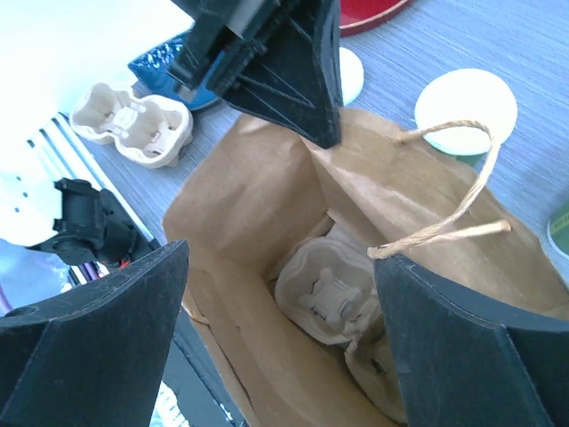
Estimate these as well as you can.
How far back from the lens is pixel [348, 13], in millimetres? Answer in JSON.
Answer:
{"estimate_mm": 538}
What distance is pixel [513, 191] from the camera at, in millimetres? Answer in JSON.
Answer:
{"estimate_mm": 405}
which of pixel [475, 100] and pixel [212, 137] does the camera see from farther away
Answer in JSON.
Answer:
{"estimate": "pixel [212, 137]"}
distance from pixel [212, 137] to pixel [348, 13], in millimetres? Answer in JSON.
Answer:
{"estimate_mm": 286}
Estimate depth: pixel [147, 228]. In millimetres, please. Answer in JSON.
Answer:
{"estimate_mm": 516}
